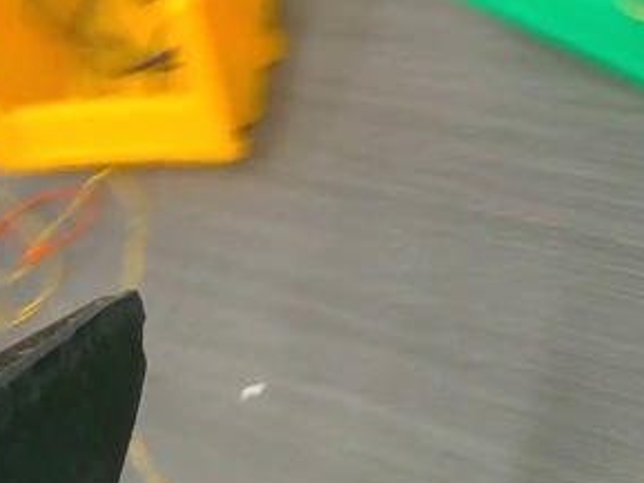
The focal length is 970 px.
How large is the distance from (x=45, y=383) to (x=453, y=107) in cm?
28.6

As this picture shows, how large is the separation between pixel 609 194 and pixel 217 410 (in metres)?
0.173

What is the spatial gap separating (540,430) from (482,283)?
58 mm

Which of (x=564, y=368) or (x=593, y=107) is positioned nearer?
(x=564, y=368)

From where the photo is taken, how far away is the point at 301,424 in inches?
14.54

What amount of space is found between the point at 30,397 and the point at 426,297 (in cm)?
26.2

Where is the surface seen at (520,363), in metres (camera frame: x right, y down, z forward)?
(0.071, 0.044, 0.341)

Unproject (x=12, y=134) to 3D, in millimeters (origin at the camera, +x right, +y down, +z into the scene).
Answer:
(-129, -45, 420)

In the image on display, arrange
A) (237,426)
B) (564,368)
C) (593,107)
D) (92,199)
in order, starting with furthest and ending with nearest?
(92,199)
(237,426)
(593,107)
(564,368)

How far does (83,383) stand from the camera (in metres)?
0.128

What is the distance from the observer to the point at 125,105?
38.8 cm

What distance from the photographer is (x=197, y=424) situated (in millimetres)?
388

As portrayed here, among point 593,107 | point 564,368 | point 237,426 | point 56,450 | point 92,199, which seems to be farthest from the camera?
point 92,199

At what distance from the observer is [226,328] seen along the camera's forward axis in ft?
1.293

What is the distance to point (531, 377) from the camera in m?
0.338

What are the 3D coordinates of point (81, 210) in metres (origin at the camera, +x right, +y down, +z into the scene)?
(-0.106, -0.014, 0.441)

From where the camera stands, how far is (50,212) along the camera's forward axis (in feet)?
1.469

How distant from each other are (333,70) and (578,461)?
18.9 centimetres

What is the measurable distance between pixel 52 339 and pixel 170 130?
0.266 meters

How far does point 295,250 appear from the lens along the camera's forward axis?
0.391 meters

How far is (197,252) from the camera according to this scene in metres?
0.410

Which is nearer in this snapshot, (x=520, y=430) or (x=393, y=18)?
(x=520, y=430)
